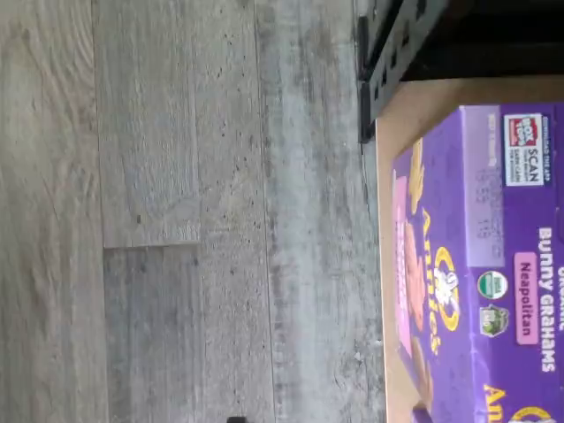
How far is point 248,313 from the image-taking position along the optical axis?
45.8 centimetres

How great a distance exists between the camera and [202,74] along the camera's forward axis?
1.536ft

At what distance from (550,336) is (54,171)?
1.363 feet

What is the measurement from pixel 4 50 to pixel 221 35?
191mm

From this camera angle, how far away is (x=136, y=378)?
18.06 inches

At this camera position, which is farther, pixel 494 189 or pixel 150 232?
pixel 150 232

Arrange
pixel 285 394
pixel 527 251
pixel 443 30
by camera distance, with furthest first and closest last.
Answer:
pixel 285 394, pixel 443 30, pixel 527 251

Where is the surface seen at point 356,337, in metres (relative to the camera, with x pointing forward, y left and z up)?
(0.455, -0.064, -0.108)

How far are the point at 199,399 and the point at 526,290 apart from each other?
342 millimetres

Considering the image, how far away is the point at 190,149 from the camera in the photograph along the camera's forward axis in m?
0.47

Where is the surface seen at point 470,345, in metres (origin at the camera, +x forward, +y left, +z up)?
(0.187, -0.067, -0.047)

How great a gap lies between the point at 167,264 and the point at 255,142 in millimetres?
131

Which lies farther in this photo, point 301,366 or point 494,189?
point 301,366

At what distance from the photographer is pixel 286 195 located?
1.515 feet

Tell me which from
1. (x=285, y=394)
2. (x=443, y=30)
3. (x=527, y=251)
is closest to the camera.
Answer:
(x=527, y=251)

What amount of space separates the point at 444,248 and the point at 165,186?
0.30 m

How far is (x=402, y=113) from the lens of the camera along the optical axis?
38.6 cm

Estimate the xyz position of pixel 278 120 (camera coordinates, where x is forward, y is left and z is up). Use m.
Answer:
(0.465, 0.003, 0.079)

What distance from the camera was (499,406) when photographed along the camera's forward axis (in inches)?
7.19

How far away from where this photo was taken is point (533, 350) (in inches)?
7.16

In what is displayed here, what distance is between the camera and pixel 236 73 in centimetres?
46.7

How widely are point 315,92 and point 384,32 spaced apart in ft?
0.41

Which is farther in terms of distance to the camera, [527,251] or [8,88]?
[8,88]
